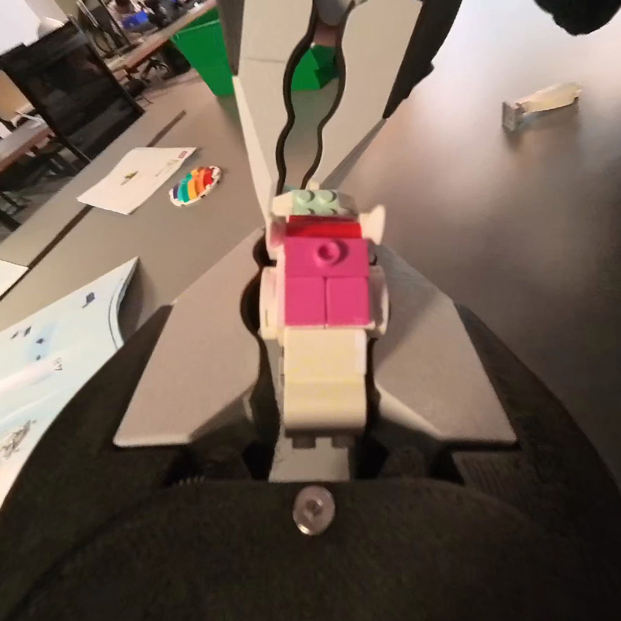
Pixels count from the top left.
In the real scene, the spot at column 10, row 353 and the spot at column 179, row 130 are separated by 15.7 inches, point to point.
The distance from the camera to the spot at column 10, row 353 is 11.6 inches.
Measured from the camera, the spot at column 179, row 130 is 20.9 inches away.
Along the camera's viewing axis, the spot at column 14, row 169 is 74.1 inches out.
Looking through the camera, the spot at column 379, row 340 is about 3.3 inches away.
